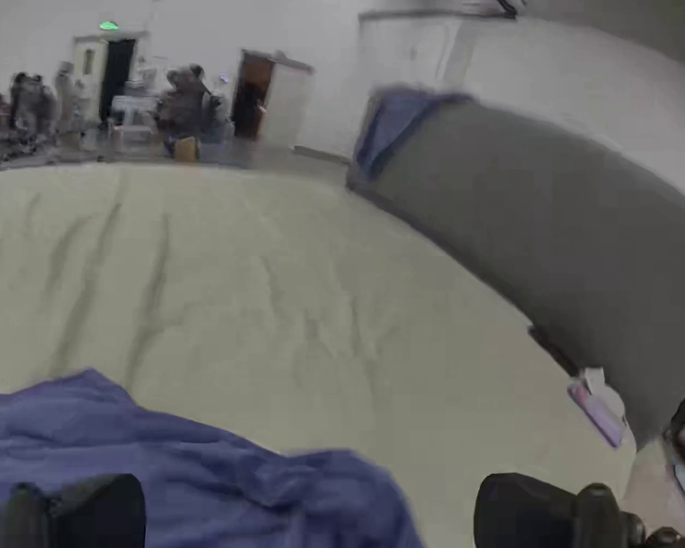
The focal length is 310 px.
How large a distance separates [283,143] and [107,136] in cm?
433.8

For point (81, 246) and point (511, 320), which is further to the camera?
point (511, 320)

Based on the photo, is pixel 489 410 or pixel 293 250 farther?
pixel 293 250

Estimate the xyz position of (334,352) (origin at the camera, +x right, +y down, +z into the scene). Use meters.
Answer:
(-0.009, 0.097, 0.375)

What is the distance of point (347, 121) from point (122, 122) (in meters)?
5.791

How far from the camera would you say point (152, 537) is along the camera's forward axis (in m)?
0.123

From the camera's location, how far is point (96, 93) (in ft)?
13.719

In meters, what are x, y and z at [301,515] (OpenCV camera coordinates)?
(-0.026, 0.172, 0.174)

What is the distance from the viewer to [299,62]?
19.705ft

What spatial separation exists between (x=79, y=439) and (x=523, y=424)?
530mm

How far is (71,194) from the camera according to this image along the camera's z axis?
54.1cm

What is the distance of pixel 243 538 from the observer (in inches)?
5.93

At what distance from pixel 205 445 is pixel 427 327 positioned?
0.405 metres

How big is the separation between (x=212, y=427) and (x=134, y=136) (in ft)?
14.078

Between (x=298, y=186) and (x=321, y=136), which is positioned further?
(x=321, y=136)

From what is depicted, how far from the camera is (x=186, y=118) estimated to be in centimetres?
330.8

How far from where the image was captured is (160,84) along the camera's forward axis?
4.786 metres

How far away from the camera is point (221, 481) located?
7.03 inches

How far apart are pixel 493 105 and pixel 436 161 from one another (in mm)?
276

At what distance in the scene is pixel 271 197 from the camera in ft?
2.930

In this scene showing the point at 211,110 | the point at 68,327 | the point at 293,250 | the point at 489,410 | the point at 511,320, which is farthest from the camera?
the point at 211,110

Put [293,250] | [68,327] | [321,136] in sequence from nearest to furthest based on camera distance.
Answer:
1. [68,327]
2. [293,250]
3. [321,136]

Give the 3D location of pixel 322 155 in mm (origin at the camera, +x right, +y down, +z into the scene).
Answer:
(-448, -2996, 7539)
